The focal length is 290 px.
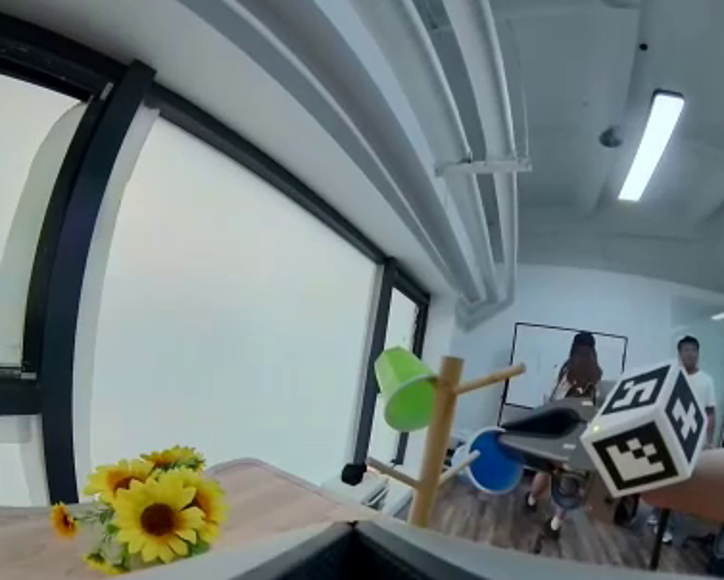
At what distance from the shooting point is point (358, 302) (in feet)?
5.856

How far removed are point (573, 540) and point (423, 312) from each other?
2.350 metres

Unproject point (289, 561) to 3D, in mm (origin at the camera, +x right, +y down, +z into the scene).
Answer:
(-20, 73, 55)

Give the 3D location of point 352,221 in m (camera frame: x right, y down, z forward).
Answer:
(-0.049, -0.366, 1.596)

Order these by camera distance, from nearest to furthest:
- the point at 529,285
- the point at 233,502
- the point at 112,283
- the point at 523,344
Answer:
1. the point at 233,502
2. the point at 112,283
3. the point at 523,344
4. the point at 529,285

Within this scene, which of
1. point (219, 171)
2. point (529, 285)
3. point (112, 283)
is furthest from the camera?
point (529, 285)

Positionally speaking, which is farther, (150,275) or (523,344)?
(523,344)

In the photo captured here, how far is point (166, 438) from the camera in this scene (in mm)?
737

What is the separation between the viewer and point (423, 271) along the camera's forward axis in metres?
2.172

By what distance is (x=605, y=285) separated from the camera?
2739 millimetres

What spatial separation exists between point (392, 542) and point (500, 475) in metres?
0.256

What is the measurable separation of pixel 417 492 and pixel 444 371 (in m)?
0.115

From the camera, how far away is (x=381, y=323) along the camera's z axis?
1.931 meters

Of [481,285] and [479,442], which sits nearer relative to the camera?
[479,442]

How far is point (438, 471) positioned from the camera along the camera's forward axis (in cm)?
22.0

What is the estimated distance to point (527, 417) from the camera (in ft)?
0.923

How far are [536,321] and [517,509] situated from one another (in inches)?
76.87

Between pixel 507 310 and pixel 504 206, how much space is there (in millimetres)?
1892

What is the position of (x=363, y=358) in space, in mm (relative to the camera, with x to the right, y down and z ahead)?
(15, 439, 1851)

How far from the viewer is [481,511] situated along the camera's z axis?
1901 mm

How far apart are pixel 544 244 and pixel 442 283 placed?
1.683 meters

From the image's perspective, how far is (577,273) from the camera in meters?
2.903

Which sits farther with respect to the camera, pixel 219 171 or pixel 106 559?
pixel 219 171
